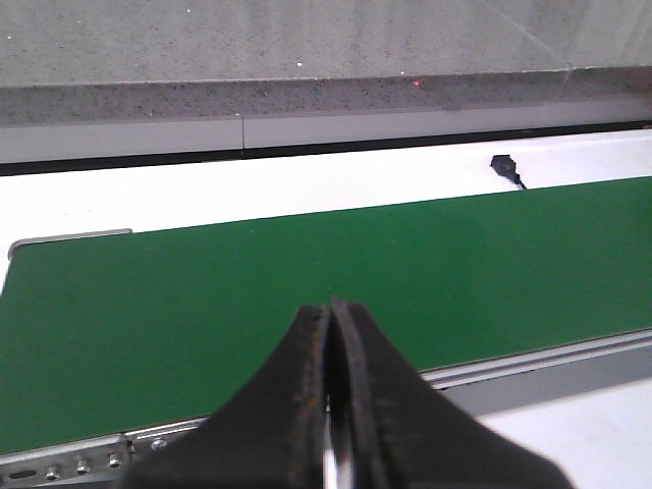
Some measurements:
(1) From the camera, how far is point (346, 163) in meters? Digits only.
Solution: 0.578
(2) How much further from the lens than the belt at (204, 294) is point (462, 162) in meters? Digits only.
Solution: 0.267
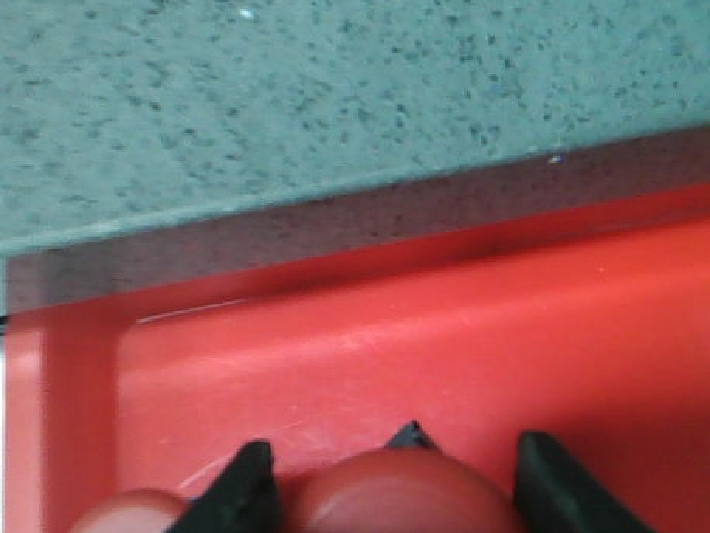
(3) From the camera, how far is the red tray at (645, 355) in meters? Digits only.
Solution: 0.239
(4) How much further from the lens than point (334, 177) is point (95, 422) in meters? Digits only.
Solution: 0.082
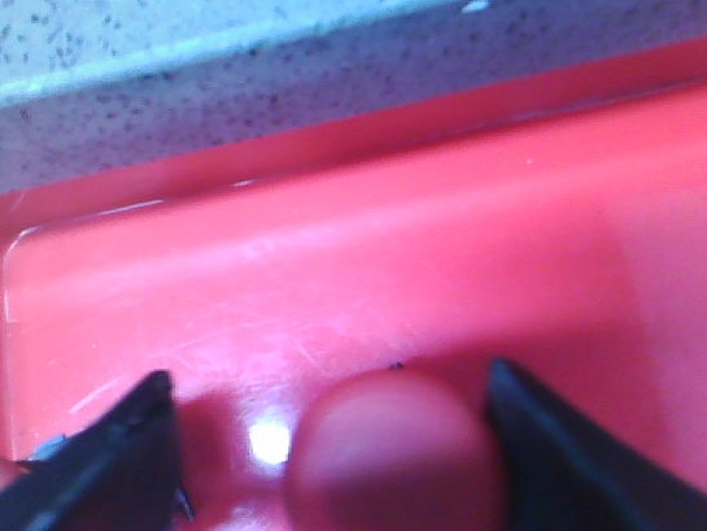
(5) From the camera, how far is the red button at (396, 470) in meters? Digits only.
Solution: 0.105
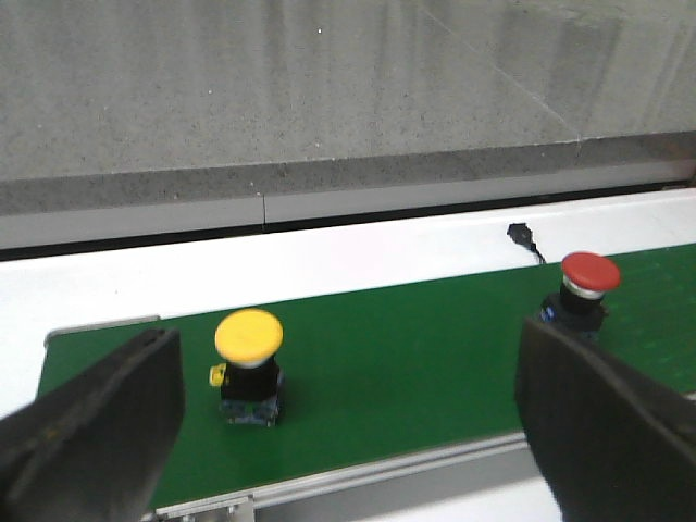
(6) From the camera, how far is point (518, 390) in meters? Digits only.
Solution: 0.113
